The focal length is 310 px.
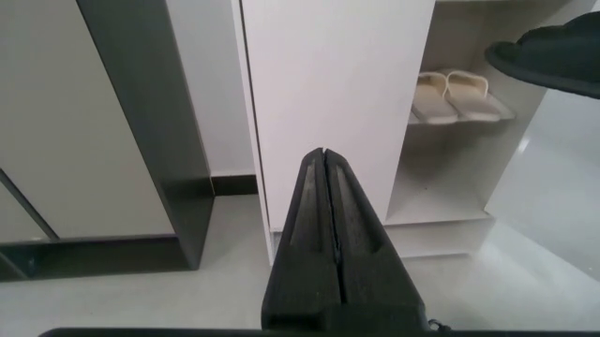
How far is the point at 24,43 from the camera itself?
0.382 meters

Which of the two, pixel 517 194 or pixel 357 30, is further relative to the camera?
pixel 517 194

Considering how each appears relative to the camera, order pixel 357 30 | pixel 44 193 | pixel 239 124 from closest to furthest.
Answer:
pixel 357 30 → pixel 44 193 → pixel 239 124

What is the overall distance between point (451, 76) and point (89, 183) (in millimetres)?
699

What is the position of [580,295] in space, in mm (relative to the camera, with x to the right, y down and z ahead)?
(610, 267, 661)

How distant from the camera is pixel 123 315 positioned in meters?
0.632

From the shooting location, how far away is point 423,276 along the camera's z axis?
0.692 meters

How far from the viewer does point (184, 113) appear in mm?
674

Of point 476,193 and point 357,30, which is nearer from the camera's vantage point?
point 357,30

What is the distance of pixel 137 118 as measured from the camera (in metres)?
0.472

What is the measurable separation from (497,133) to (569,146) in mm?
137

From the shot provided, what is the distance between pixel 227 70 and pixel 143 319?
556 millimetres

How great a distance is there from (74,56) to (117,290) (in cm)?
50.9

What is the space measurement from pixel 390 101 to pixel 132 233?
54.1cm

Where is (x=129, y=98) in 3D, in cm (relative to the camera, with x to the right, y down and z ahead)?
(-25.2, -11.0, 45.2)

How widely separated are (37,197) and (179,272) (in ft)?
1.023

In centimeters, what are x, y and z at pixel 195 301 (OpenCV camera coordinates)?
(-22.3, 27.8, 65.2)

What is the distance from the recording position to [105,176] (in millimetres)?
516

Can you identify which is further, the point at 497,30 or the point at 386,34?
the point at 497,30

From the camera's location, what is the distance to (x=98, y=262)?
69.0 cm

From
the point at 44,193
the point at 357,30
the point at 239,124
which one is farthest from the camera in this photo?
the point at 239,124

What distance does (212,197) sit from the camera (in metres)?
0.871

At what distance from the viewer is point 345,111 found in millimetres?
463
